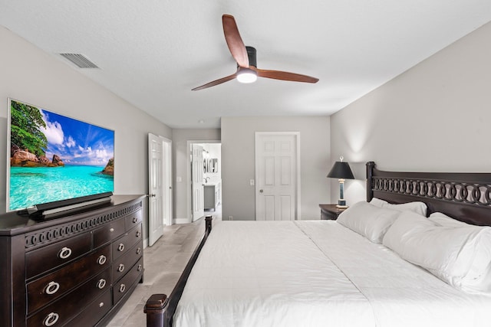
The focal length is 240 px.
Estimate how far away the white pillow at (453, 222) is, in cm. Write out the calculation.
Endpoints: (428, 217), (474, 225)
Physical size ≈ 36.5 cm
Size in pixels = sqrt((474 - 428)^2 + (225 - 217)^2) = 47 px
Depth = focal length * physical size / size in pixels = 240 * 36.5 / 47 = 186.4 cm
